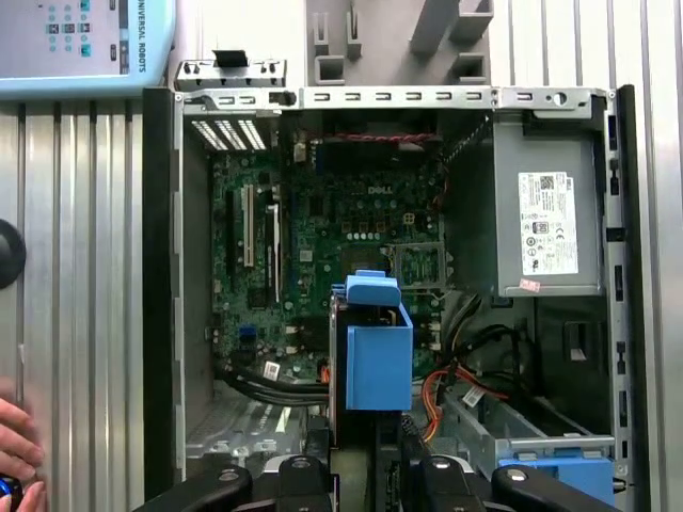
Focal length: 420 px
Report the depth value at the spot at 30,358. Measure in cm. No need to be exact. 46
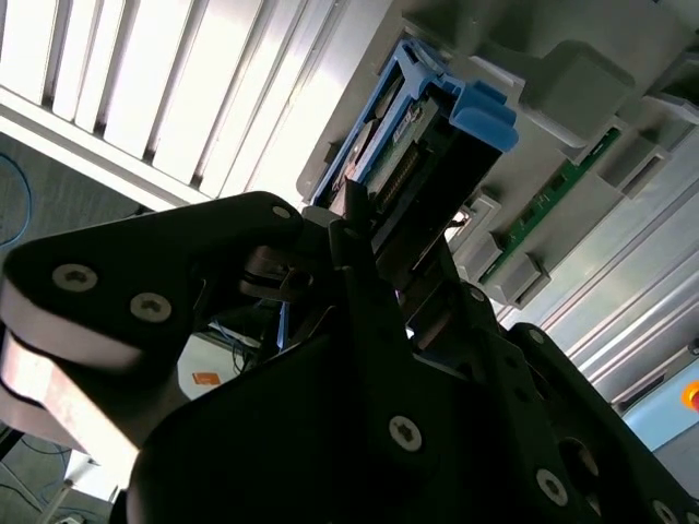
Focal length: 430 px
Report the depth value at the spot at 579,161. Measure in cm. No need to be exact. 27
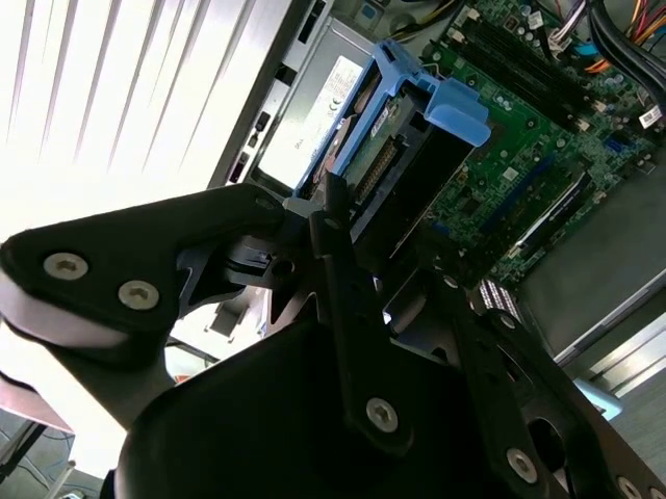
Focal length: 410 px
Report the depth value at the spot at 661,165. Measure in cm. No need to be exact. 39
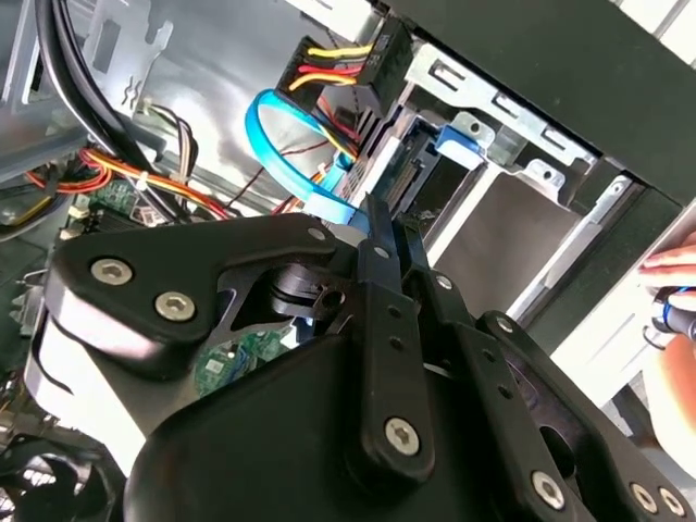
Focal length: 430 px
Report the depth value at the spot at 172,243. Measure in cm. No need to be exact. 8
